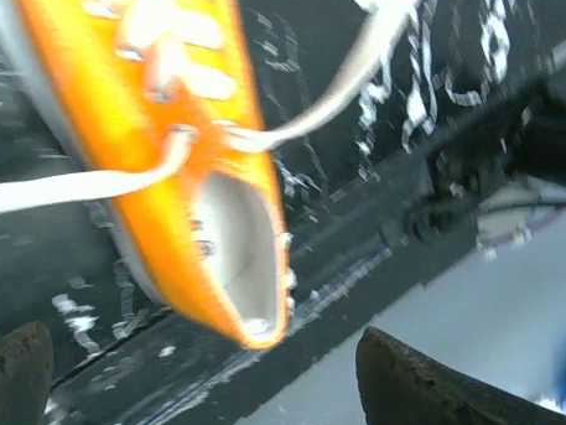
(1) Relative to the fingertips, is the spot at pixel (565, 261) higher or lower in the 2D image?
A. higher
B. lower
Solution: A
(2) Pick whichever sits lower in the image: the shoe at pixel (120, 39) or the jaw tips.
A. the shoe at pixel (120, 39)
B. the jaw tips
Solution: B
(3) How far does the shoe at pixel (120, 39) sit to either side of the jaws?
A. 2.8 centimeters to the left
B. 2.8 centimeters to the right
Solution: A
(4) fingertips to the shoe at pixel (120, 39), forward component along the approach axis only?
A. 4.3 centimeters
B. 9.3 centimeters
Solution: B
